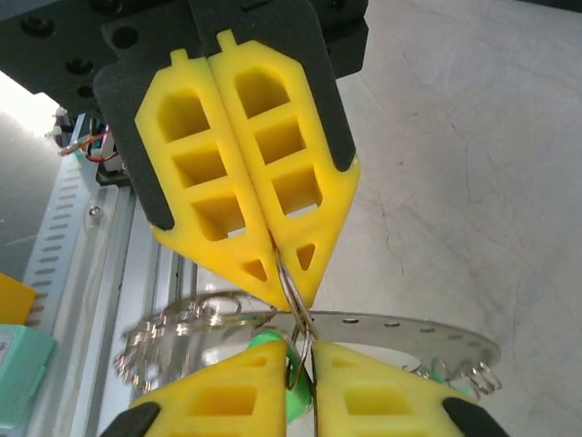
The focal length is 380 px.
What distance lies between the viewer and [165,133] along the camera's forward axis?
3.38 inches

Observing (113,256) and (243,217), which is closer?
(243,217)

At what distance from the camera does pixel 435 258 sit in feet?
0.907

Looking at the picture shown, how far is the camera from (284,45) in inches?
3.30

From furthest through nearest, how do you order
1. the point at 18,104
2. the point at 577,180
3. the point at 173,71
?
the point at 18,104
the point at 577,180
the point at 173,71

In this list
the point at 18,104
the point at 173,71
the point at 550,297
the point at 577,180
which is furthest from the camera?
the point at 18,104

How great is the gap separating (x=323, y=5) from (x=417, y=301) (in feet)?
0.680

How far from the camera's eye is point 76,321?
0.953 feet

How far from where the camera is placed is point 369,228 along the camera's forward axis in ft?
0.975

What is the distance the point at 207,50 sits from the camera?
0.084 meters

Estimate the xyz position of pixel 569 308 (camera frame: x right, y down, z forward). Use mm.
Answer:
(181, 58, 245)

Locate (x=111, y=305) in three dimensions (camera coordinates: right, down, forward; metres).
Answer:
(-0.138, 0.067, 0.294)

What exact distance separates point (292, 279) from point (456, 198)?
9.76 inches

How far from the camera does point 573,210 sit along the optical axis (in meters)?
0.280

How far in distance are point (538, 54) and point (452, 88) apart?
0.097 meters

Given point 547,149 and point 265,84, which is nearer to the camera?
point 265,84

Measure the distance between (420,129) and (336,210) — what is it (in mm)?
285

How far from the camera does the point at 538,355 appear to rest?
0.233 metres

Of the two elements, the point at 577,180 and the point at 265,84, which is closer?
the point at 265,84

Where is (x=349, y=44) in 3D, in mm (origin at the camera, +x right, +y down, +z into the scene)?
(20, -58, 127)

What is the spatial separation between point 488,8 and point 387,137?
0.224 metres

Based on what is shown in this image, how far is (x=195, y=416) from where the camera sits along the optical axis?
6.4 cm

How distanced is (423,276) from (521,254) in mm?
71
